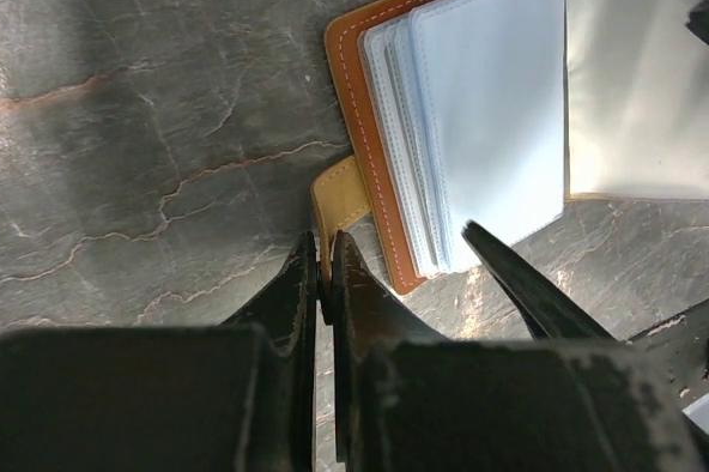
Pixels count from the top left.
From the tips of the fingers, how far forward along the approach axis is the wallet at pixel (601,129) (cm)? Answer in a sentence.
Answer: Counting only the direction the gripper points, the wallet at pixel (601,129) is ahead of the jaw tips by 4 cm.
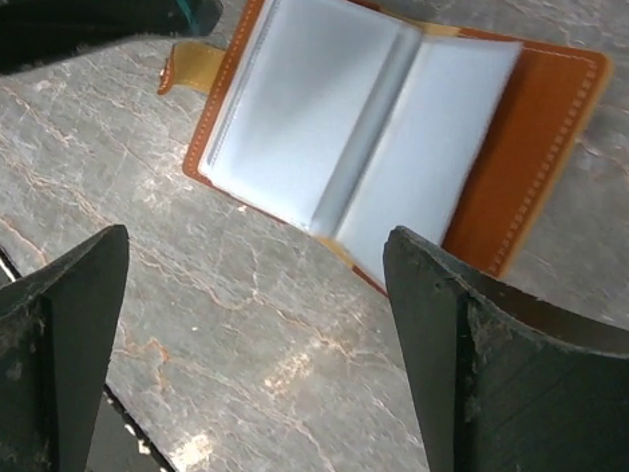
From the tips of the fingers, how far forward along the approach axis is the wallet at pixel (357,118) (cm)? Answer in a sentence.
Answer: Counting only the direction the gripper points, the wallet at pixel (357,118) is ahead of the jaw tips by 7 cm.
